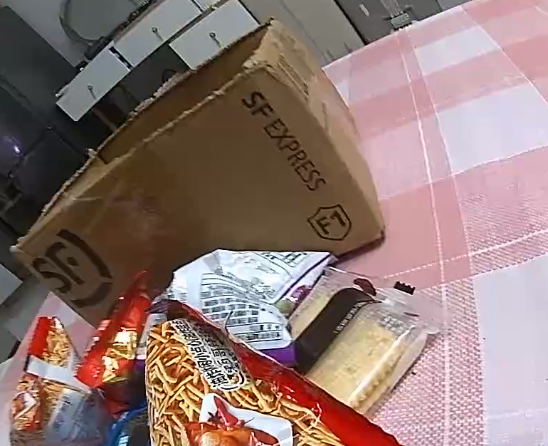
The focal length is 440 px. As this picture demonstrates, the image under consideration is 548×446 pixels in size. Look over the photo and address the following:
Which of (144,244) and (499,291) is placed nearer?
(499,291)

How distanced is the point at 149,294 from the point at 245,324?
0.092 meters

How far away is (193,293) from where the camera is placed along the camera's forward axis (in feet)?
0.647

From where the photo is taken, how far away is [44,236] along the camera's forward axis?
0.817 ft

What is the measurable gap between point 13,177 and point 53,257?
2699 millimetres

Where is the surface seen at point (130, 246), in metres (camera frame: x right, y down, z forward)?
(-0.083, 0.012, 0.245)

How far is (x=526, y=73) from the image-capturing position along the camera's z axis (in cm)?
27.7

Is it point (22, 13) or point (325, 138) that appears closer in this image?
point (325, 138)

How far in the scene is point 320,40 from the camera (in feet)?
5.913

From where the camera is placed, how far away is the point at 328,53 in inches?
72.18

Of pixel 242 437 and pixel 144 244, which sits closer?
pixel 242 437

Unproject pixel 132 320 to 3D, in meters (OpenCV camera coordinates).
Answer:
(-0.077, 0.051, 0.225)

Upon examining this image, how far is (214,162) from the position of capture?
209 millimetres

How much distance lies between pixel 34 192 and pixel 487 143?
9.317 feet

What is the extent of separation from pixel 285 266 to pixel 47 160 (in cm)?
252.3

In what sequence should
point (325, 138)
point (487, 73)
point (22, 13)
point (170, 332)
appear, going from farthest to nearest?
point (22, 13)
point (487, 73)
point (325, 138)
point (170, 332)

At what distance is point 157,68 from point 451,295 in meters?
2.131

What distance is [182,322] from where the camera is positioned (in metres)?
0.108

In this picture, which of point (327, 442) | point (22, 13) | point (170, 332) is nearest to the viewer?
point (327, 442)

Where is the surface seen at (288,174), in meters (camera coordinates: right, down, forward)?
(0.007, -0.023, 0.210)

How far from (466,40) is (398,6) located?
1.488m

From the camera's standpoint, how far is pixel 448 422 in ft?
0.450

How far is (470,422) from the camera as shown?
13.1 cm
